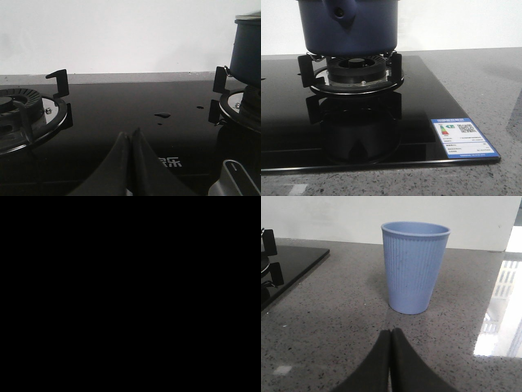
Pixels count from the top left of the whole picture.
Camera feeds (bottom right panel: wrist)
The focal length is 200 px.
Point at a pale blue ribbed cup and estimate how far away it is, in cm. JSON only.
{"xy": [414, 266], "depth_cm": 22.4}
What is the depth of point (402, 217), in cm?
54.1
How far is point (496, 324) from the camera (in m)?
0.26
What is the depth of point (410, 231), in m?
0.28
